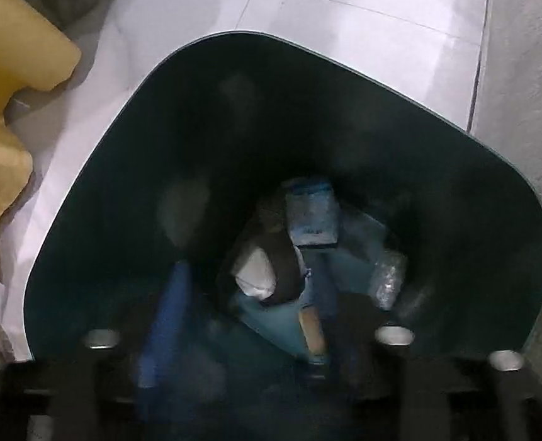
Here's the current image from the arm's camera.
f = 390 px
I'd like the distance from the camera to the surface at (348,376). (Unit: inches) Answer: 2.9 in.
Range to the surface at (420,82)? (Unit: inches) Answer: 16.9 in.
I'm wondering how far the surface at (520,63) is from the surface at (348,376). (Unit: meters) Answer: 0.241 m.
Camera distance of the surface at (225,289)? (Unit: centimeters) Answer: 42.7 cm.
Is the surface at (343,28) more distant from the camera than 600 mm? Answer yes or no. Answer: No.
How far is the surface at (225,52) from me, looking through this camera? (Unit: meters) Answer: 0.181 m.
